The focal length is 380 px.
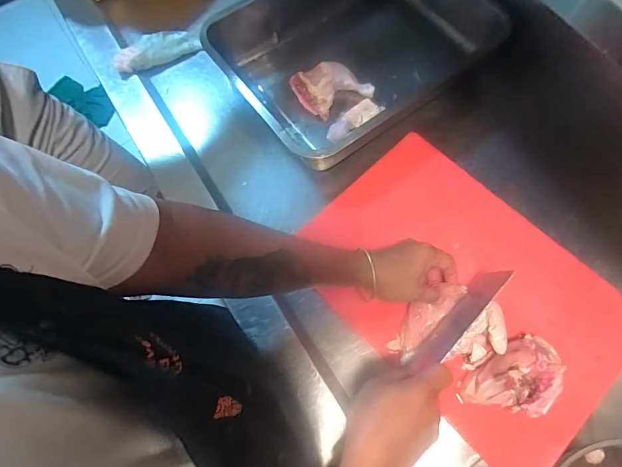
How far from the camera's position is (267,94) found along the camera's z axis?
29.85 inches

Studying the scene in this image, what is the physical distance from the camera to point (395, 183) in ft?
1.926

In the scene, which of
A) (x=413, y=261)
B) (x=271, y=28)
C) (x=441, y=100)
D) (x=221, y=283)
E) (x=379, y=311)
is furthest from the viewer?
(x=271, y=28)

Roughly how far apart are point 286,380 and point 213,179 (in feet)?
1.141

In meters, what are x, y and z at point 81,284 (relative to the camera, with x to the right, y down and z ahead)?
(-0.147, 0.033, 0.266)

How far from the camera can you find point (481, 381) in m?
0.462

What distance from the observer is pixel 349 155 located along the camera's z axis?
646mm

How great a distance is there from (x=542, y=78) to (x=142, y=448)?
2.230ft

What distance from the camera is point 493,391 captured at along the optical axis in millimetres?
459

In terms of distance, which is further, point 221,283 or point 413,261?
point 413,261

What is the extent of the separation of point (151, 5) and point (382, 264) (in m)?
1.297

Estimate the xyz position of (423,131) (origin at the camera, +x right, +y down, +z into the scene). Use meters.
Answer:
(0.207, -0.184, 0.666)

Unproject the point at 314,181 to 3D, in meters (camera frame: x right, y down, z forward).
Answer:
(0.010, -0.088, 0.649)

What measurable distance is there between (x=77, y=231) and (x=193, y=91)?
57.0 centimetres

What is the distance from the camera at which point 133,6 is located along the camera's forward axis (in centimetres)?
133.3

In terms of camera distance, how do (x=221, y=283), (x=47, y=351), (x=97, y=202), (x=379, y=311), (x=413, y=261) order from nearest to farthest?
(x=47, y=351), (x=97, y=202), (x=221, y=283), (x=413, y=261), (x=379, y=311)

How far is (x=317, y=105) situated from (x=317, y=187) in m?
0.150

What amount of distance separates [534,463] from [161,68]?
35.63 inches

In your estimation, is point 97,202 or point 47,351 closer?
point 47,351

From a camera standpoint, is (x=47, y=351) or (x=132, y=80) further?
(x=132, y=80)

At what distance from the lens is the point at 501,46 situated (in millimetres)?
555

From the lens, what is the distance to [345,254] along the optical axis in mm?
459

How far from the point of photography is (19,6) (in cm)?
192.7
